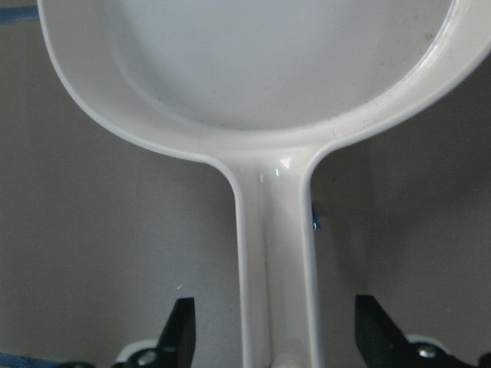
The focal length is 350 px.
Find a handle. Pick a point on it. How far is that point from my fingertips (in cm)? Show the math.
Where the fingertips would meet: at (274, 314), depth ≈ 16.0 cm
Handle: at (271, 187), depth ≈ 15.6 cm
Ahead = object depth − fingertip depth = 15.6 − 16.0 = -0.4 cm
Right of the fingertips ≈ -0.1 cm
Down from the fingertips ≈ -5.7 cm
Distance = √(ahead² + right² + down²) = √((-0.4)² + (-0.1)² + (-5.7)²) = 5.7 cm
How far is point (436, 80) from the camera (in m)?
0.169
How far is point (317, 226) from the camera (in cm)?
21.3
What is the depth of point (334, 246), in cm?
21.3
